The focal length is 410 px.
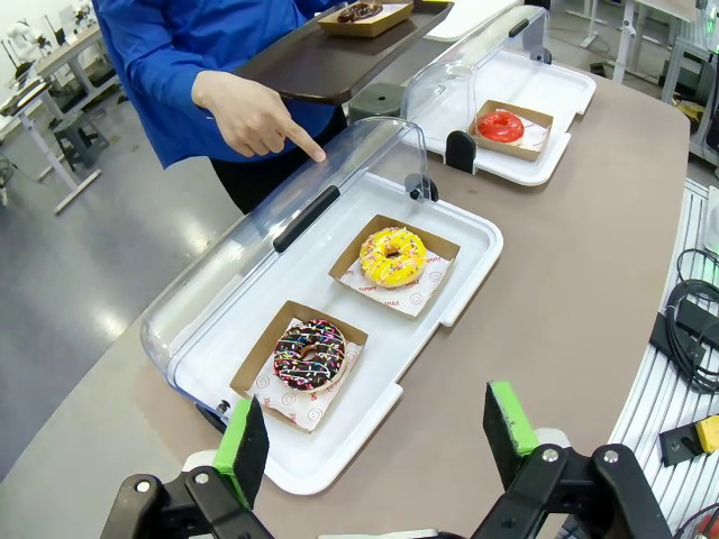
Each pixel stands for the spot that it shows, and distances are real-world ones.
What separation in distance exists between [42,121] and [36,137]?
2281mm

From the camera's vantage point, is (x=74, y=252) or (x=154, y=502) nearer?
(x=154, y=502)

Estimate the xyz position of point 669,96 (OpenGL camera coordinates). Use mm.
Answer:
(1693, 980, -1596)

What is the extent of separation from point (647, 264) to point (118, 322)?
2.106m

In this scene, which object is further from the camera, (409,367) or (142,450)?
(142,450)

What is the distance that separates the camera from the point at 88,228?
227.3 centimetres

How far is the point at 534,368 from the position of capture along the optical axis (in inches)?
18.58

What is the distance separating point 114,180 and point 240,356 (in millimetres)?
2690

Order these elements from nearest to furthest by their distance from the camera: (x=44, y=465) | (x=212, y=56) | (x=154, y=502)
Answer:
(x=154, y=502) < (x=212, y=56) < (x=44, y=465)

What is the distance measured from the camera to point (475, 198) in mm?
643

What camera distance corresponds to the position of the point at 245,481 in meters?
0.108

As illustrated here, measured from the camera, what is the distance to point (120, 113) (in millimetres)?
3199

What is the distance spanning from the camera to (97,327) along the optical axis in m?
1.797

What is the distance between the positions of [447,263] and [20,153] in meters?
5.180

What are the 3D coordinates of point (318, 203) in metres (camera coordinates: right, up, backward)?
(-0.041, 0.073, -0.411)

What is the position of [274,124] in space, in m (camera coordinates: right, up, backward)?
(-0.094, 0.168, -0.425)

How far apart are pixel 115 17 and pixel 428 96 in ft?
1.788

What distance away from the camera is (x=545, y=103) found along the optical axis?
29.90 inches

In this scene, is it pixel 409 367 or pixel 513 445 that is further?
pixel 409 367

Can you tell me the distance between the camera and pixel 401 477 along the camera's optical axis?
42.6cm

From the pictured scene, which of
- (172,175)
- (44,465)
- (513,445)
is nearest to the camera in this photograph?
(513,445)

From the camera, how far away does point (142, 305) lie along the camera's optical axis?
183.0cm

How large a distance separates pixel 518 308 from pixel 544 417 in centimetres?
15.3
